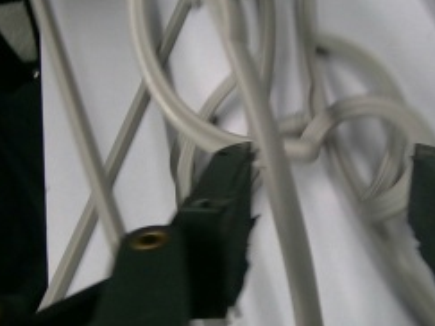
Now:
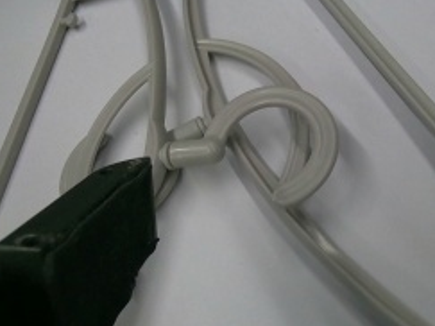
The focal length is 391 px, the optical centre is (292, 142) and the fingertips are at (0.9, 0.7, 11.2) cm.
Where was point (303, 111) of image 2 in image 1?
[401, 127]
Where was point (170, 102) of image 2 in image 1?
[275, 92]
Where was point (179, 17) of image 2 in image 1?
[292, 4]
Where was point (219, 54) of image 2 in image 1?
[326, 50]
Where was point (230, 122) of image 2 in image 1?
[328, 126]
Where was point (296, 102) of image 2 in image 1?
[396, 116]
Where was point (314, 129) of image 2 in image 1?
[409, 146]
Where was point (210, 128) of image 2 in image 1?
[308, 127]
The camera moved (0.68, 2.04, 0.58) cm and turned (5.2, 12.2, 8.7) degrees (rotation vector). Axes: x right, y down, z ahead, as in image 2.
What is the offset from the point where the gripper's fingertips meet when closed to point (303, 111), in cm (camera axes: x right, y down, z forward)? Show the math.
In image 1: (401, 127)
Lens distortion: small
Without the rotation = (401, 127) rotated by (-5.2, -12.2, -8.7) degrees = (315, 153)
Parallax in y = 153 - 111 = 42 px
Pixels from centre = 153 - 142 = 11 px
Depth = (focal length * move down - pixels from centre * move ahead) / parallax = (391 * 2.04 - 11 * 0.58) / 42 = (797.64 - 6.38) / 42 = 791.26 / 42 = 18.8 cm
Right of the camera = (x - centre x) * depth / focal length = (303 - 292) * 18.8 / 391 = 0.5 cm
Down from the camera = (y - centre y) * depth / focal length = (111 - 142) * 18.8 / 391 = -1.5 cm
Offset = (right, down, depth) - fingertips = (0.5, -1.5, 18.8) - (0.9, 0.7, 11.2) = (-0.4, -2.2, 7.6) cm
Would closing now pinch that exact spot? no
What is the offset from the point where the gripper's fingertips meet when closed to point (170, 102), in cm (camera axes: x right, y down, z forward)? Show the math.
In image 1: (275, 92)
Lens distortion: small
Without the rotation = (275, 92) rotated by (-5.2, -12.2, -8.7) degrees = (185, 136)
Parallax in y = 136 - 102 = 34 px
Pixels from centre = 136 - 142 = -6 px
Depth = (focal length * move down - pixels from centre * move ahead) / parallax = (391 * 2.04 - (-6) * 0.58) / 34 = (797.64 - (-3.48)) / 34 = 801.12 / 34 = 23.6 cm
Right of the camera = (x - centre x) * depth / focal length = (170 - 292) * 23.6 / 391 = -7.4 cm
Down from the camera = (y - centre y) * depth / focal length = (102 - 142) * 23.6 / 391 = -2.4 cm
Offset = (right, down, depth) - fingertips = (-7.4, -2.4, 23.6) - (0.9, 0.7, 11.2) = (-8.3, -3.1, 12.4) cm
Would closing now pinch that exact spot? no
